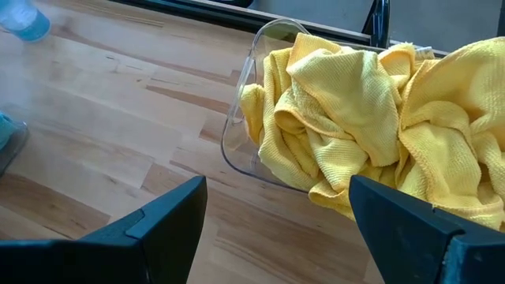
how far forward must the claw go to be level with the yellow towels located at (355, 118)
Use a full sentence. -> Moving straight along its axis, the tool tip reaches the level of the yellow towels located at (355, 118) after 12.1 cm.
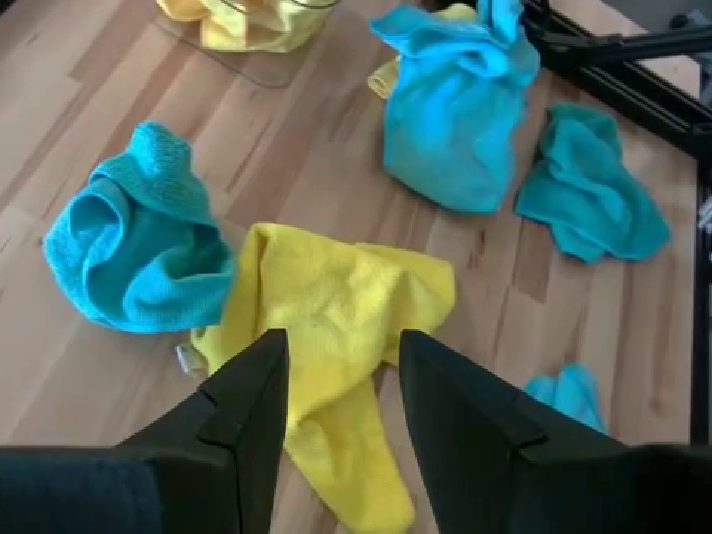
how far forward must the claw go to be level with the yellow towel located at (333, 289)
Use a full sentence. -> Moving straight along its axis, the tool tip reaches the level of the yellow towel located at (333, 289) after 22.3 cm.
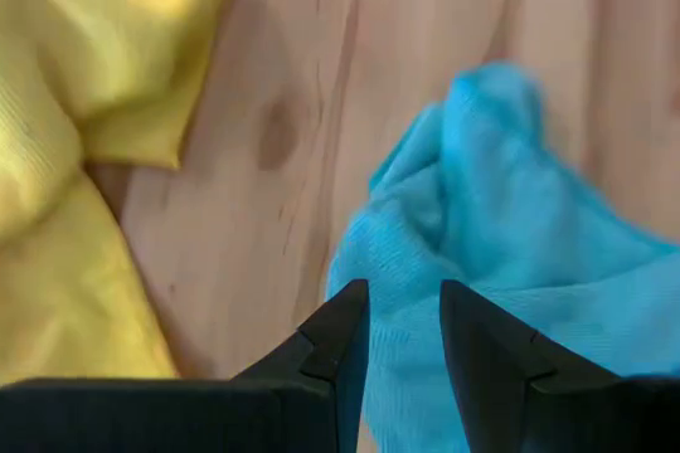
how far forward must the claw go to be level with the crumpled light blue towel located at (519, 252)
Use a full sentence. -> Moving straight along its axis, the tool tip reaches the level of the crumpled light blue towel located at (519, 252) after 6.3 cm.
